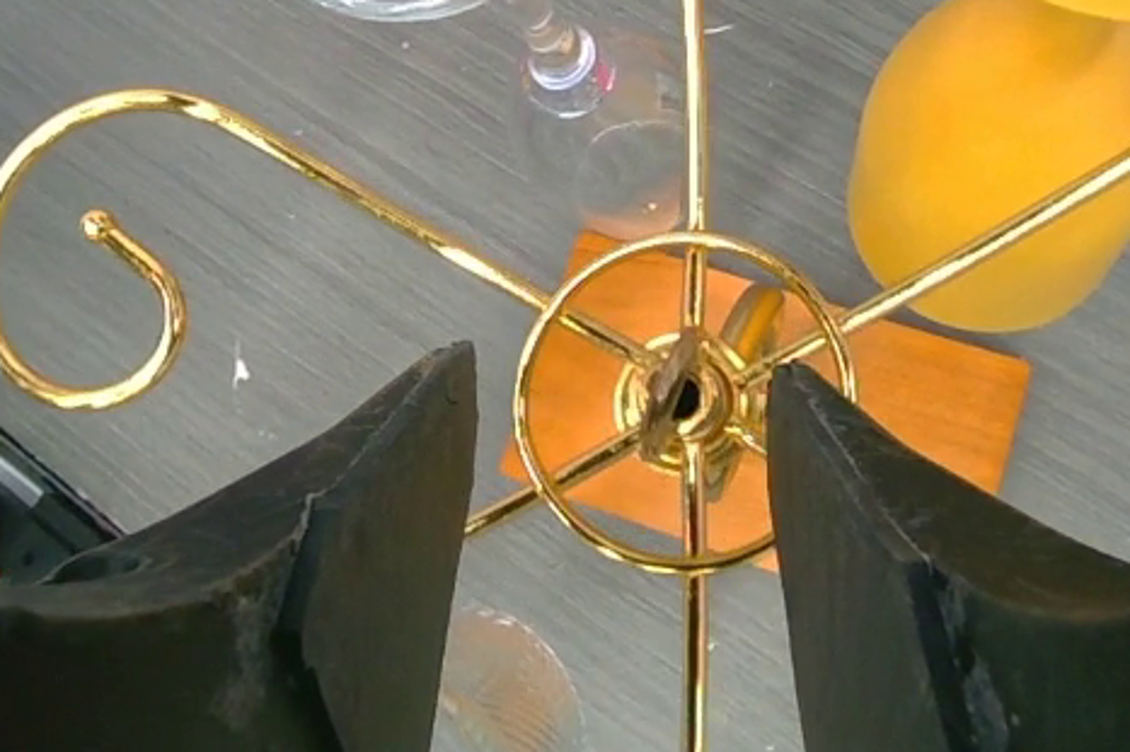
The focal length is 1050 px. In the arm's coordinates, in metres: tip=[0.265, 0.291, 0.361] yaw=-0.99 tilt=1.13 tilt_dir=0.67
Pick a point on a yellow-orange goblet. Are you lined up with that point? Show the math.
Yellow-orange goblet: at (1002, 165)
Spot straight below the gripper: (756, 476)
Gap right in the image ≈ 0.072 m
Gap up in the image ≈ 0.059 m
Image right, in the arm's axes = (cos(yaw), sin(yaw)) = (cos(-0.99), sin(-0.99)) = (0.549, -0.836)
Image up, in the arm's axes = (-sin(yaw), cos(yaw)) = (0.836, 0.549)
Move = gap right · image right + gap up · image up = 0.072 · (0.549, -0.836) + 0.059 · (0.836, 0.549) = (0.089, -0.028) m
Target = tip + move = (0.265, 0.291) + (0.089, -0.028) = (0.354, 0.263) m
Length of the move = √(0.089² + (-0.028)²) = 0.093 m
Lined up (within 0.02 m)? 0.093 ≥ 0.02, so no
